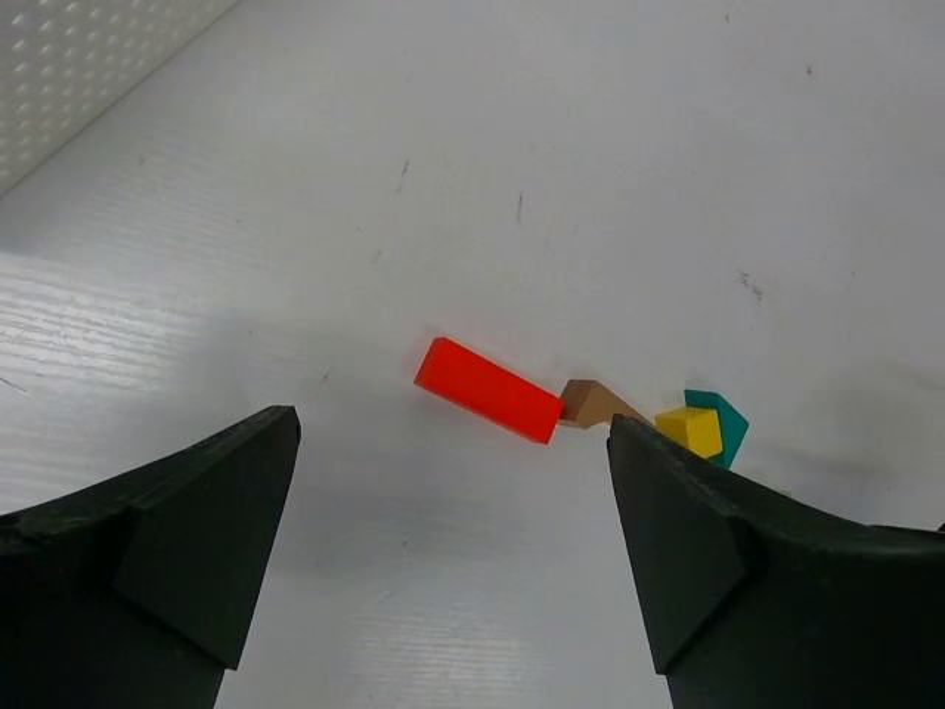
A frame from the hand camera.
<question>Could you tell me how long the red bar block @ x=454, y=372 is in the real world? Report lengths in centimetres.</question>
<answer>7 centimetres</answer>
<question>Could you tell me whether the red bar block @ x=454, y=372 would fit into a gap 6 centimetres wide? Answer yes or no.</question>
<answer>yes</answer>
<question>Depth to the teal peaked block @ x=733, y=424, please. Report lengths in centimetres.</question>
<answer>33 centimetres</answer>
